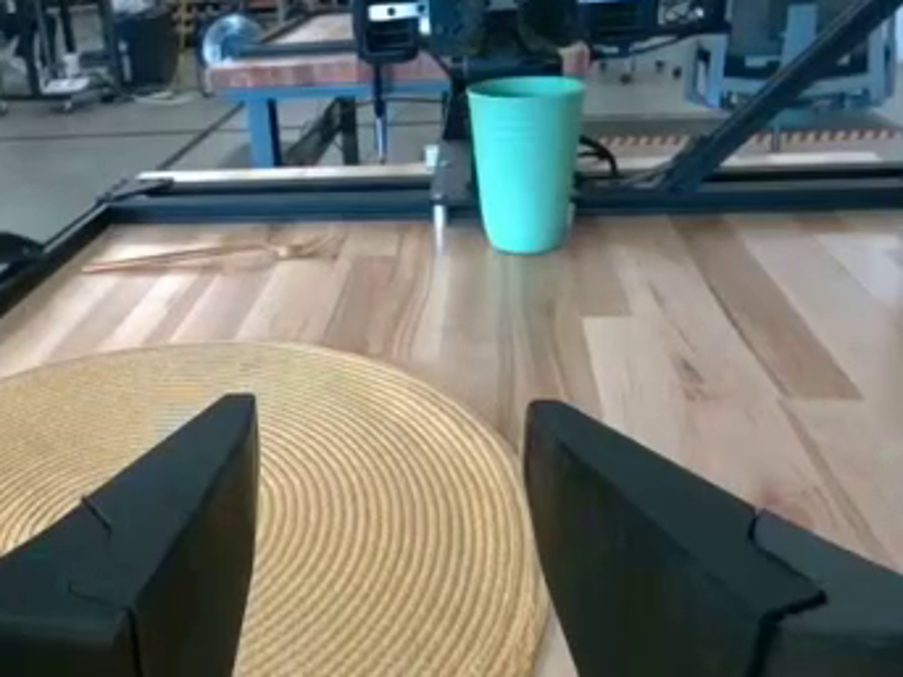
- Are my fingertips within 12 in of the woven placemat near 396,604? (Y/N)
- Y
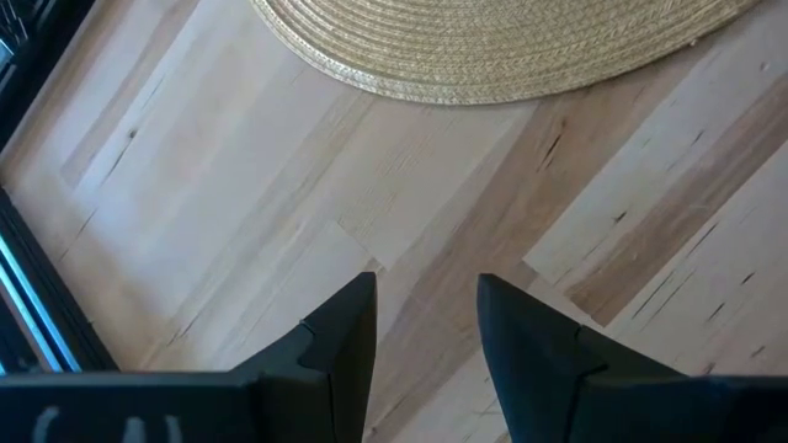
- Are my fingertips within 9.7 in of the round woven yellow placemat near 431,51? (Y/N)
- Y
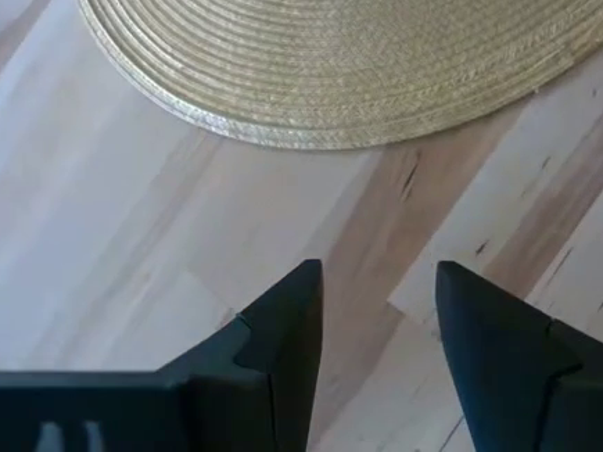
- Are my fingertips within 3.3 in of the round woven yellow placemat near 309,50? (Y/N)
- N
